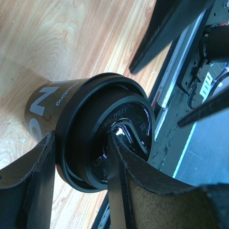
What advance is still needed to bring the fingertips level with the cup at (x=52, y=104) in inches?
1.0

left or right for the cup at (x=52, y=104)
left

